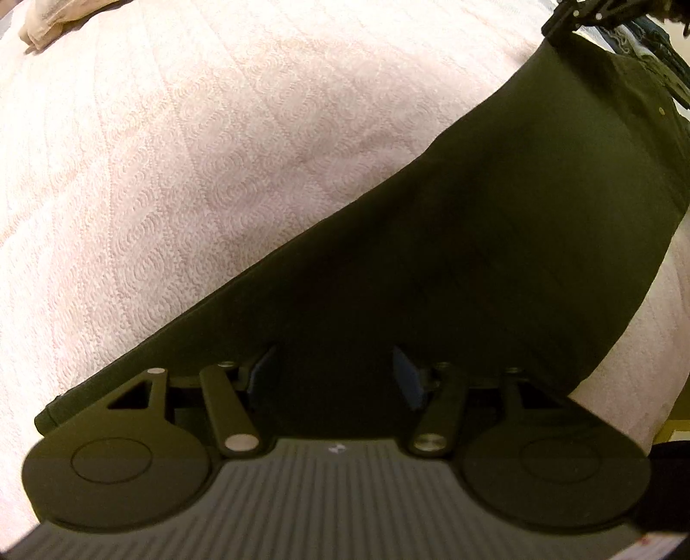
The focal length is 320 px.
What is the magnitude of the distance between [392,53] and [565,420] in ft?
0.91

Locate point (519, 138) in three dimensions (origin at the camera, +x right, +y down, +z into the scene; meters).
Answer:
(0.121, -0.094, 0.173)

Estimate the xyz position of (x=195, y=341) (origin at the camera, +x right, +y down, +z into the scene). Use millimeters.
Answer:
(-64, 27, 134)

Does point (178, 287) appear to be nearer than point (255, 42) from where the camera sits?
Yes

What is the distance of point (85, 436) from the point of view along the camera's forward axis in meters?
0.05

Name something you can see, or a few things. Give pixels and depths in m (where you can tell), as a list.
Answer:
- floor [677,426]
- beige cloth [47,21]
- pink quilted bedspread [193,150]: 0.176 m

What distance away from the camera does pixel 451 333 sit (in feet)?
0.48

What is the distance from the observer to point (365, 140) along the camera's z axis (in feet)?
0.63

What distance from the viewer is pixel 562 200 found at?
0.16 metres

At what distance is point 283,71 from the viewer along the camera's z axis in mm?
202

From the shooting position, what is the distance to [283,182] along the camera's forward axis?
17.8cm

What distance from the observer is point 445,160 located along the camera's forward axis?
16.9cm

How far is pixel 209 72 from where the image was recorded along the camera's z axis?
0.635 feet

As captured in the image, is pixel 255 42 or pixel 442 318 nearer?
pixel 442 318

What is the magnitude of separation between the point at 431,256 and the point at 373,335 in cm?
5.0

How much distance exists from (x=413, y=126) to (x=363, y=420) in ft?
0.61

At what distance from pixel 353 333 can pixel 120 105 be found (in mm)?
240
